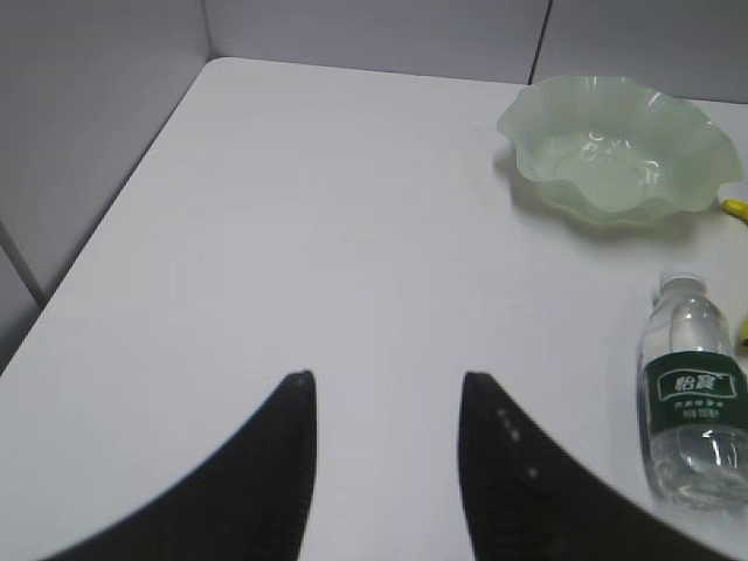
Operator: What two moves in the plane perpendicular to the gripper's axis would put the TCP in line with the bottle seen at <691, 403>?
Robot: right 7.4 in, down 5.2 in
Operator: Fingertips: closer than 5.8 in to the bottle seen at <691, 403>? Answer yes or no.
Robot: no
